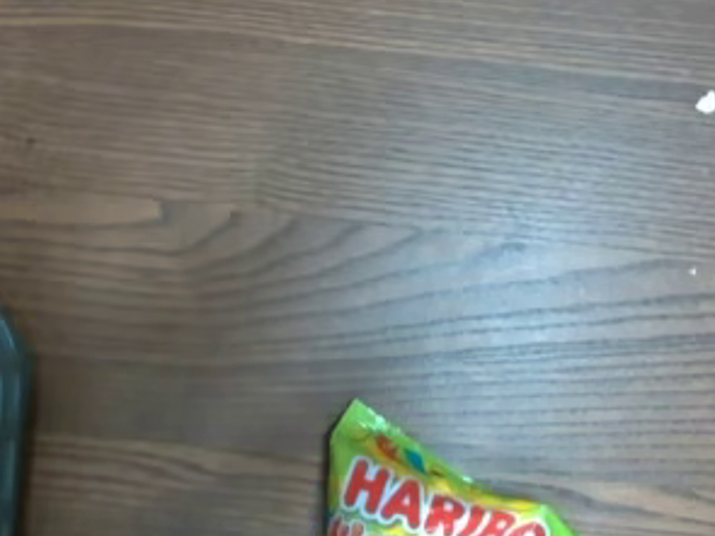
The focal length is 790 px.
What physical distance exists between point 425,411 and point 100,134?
8.63 inches

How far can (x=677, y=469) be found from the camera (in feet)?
1.310

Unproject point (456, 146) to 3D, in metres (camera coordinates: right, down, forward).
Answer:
(0.052, -0.062, 0.414)

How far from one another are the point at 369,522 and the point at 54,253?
0.210m

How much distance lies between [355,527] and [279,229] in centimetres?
15.4

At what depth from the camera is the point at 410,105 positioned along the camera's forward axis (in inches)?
16.36

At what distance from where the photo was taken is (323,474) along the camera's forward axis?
1.315 ft

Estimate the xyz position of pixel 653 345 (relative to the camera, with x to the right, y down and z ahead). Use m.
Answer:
(0.155, 0.041, 0.405)

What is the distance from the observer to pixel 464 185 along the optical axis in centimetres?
41.2

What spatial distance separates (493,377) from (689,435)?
109 mm

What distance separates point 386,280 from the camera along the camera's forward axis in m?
0.408

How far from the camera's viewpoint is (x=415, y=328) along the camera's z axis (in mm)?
406

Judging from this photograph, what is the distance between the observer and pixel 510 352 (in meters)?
0.405

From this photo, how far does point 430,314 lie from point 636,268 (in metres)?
0.111

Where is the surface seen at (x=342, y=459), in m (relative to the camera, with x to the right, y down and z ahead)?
(-0.007, 0.094, 0.380)

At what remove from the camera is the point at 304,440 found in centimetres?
40.2

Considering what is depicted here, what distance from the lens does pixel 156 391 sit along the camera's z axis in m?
0.405
